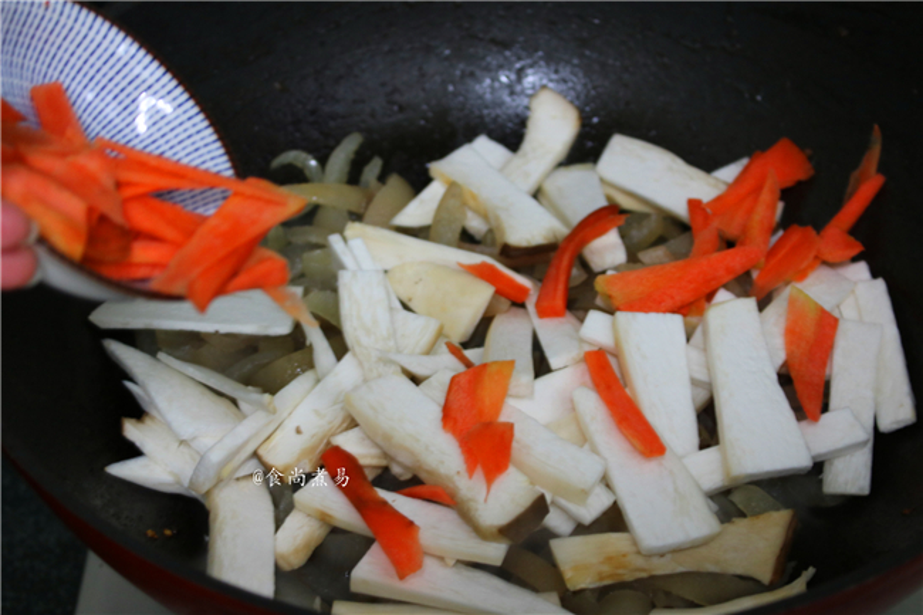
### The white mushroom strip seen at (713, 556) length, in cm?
It's 5.4 cm long.

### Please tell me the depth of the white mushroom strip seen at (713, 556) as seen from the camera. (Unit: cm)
I'd estimate 22.7 cm.

